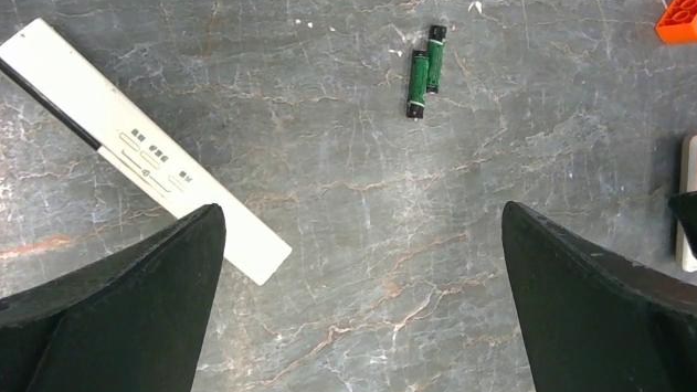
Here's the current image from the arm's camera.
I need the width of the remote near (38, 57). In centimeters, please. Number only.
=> 2.5
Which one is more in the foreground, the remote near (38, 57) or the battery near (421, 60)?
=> remote
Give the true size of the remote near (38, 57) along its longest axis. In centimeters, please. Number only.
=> 14.9
